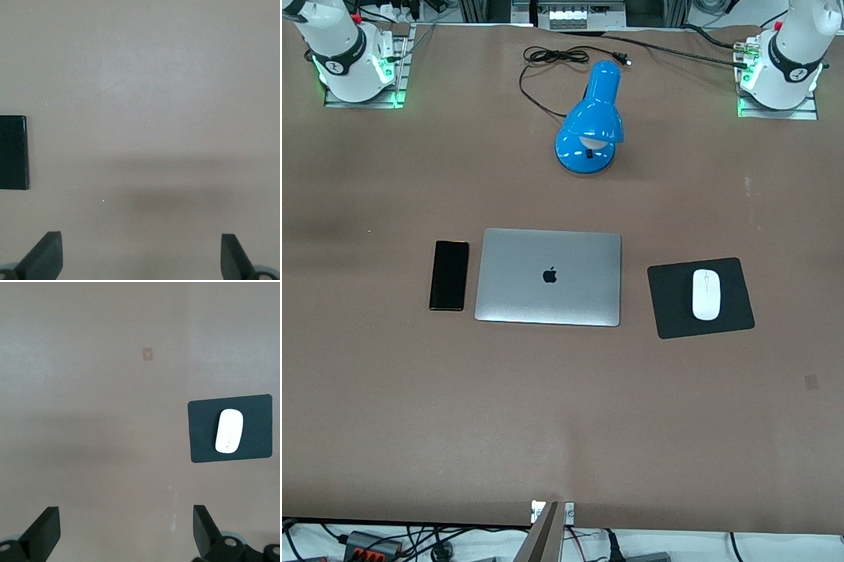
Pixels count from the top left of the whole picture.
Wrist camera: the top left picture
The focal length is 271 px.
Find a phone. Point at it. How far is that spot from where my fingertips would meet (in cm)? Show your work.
Where the fingertips would meet: at (144, 239), depth: about 16.4 cm
Phone: at (10, 151), depth: about 56.0 cm
Ahead = object depth - fingertip depth = 56.0 - 16.4 = 39.6 cm
Right of the fingertips: about -30.7 cm
Down from the fingertips: about -3.8 cm
Total distance = sqrt(ahead^2 + right^2 + down^2) = sqrt(39.6^2 + (-30.7)^2 + (-3.8)^2) = 50.3 cm
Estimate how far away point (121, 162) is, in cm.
56.9
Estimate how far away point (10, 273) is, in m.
0.109
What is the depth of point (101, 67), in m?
0.546
